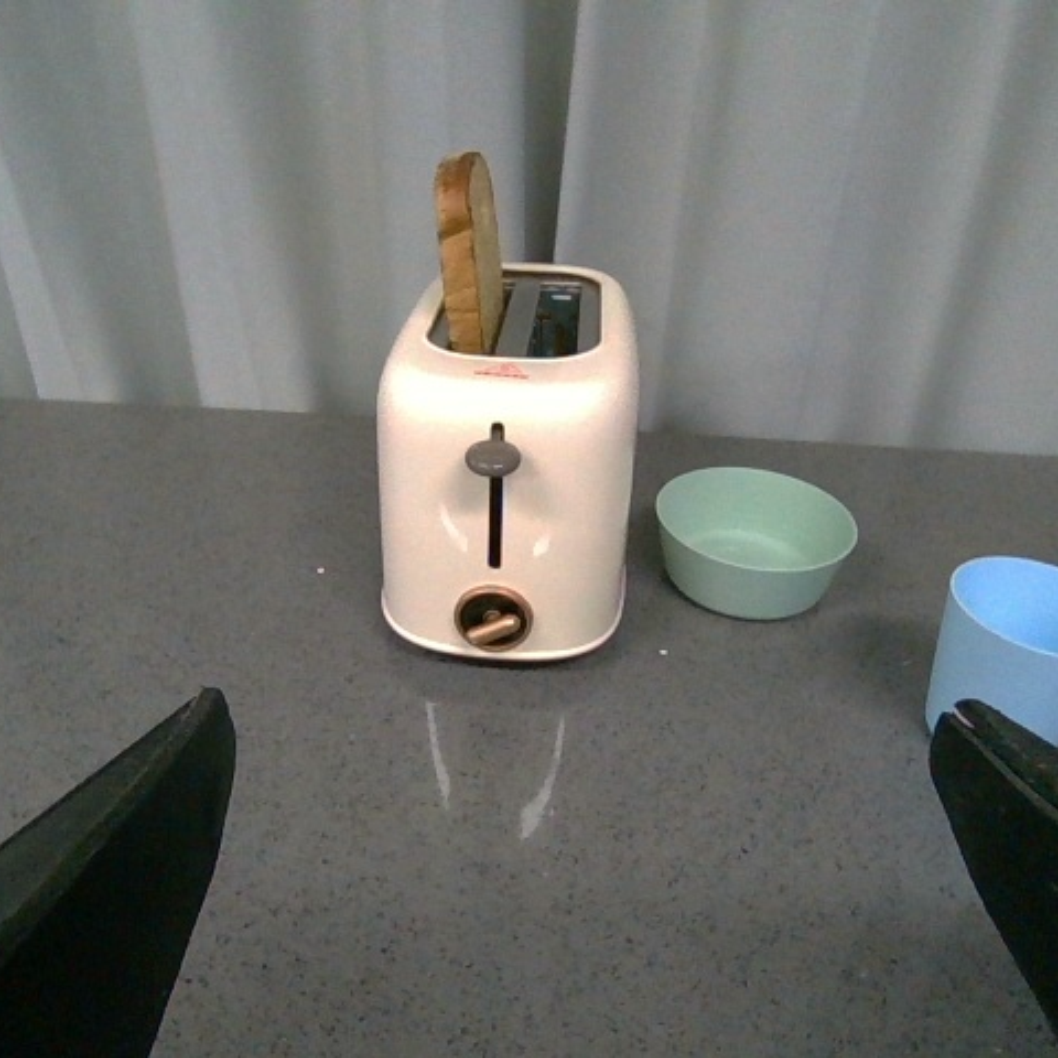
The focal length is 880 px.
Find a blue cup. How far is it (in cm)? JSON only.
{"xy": [1030, 607], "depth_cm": 43.6}
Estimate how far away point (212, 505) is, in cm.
62.3
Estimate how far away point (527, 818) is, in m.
0.39
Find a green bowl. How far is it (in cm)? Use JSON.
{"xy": [754, 541], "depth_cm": 58.1}
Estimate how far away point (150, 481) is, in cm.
65.3
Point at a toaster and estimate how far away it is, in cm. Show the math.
Pixel: (505, 446)
Opposite edges: (378, 462), (631, 462)
Size in pixels = 631 − 378 = 253 px
Actual size ≈ 12.1 cm
Distance = focal length × actual size ÷ size in pixels = 880 × 12.1 ÷ 253 = 42.1 cm
